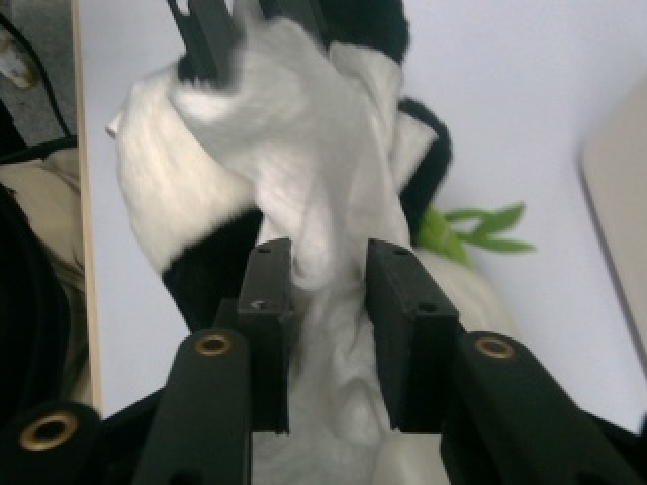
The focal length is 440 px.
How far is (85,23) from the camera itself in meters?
0.320

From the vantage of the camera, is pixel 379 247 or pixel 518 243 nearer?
pixel 379 247

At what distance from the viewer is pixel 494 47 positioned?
32.0 centimetres

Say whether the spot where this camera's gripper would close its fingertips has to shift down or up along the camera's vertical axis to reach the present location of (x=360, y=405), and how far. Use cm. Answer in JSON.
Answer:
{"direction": "down", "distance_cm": 2.7}

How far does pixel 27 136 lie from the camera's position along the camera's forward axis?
1057 millimetres

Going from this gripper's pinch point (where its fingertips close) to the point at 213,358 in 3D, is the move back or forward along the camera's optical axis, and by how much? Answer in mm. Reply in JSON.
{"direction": "back", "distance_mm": 47}

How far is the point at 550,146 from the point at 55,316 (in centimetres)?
38.3

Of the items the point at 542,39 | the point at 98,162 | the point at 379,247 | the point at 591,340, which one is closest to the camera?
the point at 379,247

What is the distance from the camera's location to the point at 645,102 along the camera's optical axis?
22.9 cm

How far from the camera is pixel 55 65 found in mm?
1139

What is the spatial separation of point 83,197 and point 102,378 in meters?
0.120

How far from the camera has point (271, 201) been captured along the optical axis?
0.103 metres

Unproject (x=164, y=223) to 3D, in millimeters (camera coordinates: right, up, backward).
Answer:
(-52, 6, -139)

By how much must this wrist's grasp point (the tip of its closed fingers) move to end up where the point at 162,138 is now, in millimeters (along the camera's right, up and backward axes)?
(-50, 42, -22)

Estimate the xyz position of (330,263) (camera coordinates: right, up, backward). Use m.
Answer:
(0.001, -0.005, -0.102)

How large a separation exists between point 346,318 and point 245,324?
0.032 meters

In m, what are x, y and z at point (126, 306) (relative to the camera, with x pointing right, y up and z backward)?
(-0.117, -0.038, -0.251)

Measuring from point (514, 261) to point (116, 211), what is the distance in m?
0.246

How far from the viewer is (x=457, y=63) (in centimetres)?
31.4

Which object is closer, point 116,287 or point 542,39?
point 116,287

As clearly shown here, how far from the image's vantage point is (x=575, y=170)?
287mm

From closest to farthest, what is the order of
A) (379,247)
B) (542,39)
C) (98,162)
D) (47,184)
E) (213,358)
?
(213,358) → (379,247) → (98,162) → (542,39) → (47,184)

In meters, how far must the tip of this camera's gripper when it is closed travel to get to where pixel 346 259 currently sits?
0.011

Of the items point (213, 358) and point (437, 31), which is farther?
point (437, 31)

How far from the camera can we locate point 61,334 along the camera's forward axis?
33.7cm

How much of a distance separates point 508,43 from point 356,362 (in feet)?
0.999

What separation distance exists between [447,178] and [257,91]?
19.2cm
